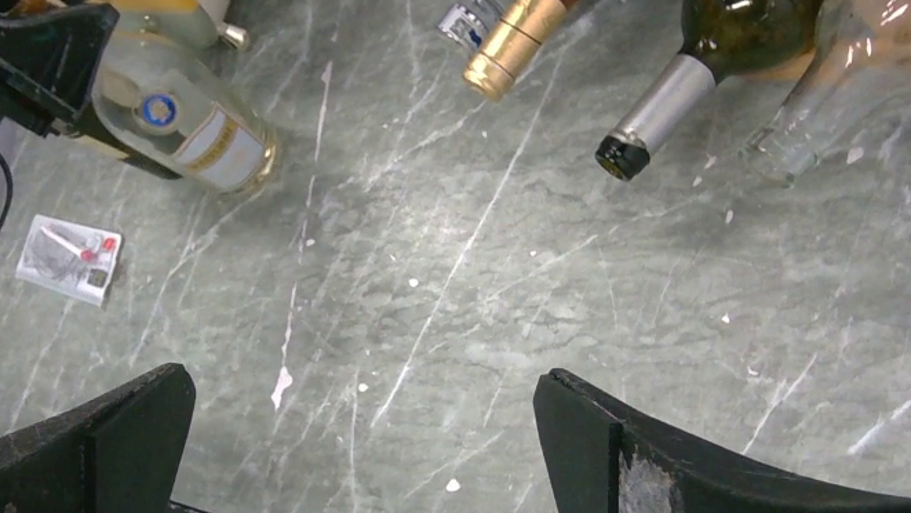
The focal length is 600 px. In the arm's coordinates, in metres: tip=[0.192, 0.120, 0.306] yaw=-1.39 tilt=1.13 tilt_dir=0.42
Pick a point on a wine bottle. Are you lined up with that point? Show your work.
Wine bottle: pixel (543, 10)
Spot straight below the gripper: (577, 414)
Gap right in the picture ≈ 0.019 m (measured in the arm's xy plane; from this camera angle, the point appears left of the landing spot)
Gap up in the picture ≈ 0.212 m
Picture right, in the arm's axes = (cos(yaw), sin(yaw)) = (cos(-1.39), sin(-1.39)) = (0.180, -0.984)
Picture up, in the arm's axes = (-sin(yaw), cos(yaw)) = (0.984, 0.180)
Move = gap right · picture right + gap up · picture up = 0.019 · (0.180, -0.984) + 0.212 · (0.984, 0.180) = (0.212, 0.019) m
New position = tip + move = (0.192, 0.120) + (0.212, 0.019) = (0.404, 0.139) m
Distance to move = √(0.212² + 0.019²) = 0.213 m
Lined up (within 0.02 m)? 0.213 ≥ 0.02, so no
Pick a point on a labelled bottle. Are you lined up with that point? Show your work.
Labelled bottle: pixel (170, 109)
Spot straight below the gripper: (577, 414)
Gap right in the picture ≈ -0.268 m
Gap up in the picture ≈ 0.231 m
Picture right, in the arm's axes = (cos(yaw), sin(yaw)) = (cos(-1.39), sin(-1.39)) = (0.180, -0.984)
Picture up, in the arm's axes = (-sin(yaw), cos(yaw)) = (0.984, 0.180)
Move = gap right · picture right + gap up · picture up = -0.268 · (0.180, -0.984) + 0.231 · (0.984, 0.180) = (0.179, 0.305) m
New position = tip + move = (0.192, 0.120) + (0.179, 0.305) = (0.371, 0.425) m
Distance to move = √(0.179² + 0.305²) = 0.354 m
Lined up (within 0.02 m)? 0.354 ≥ 0.02, so no
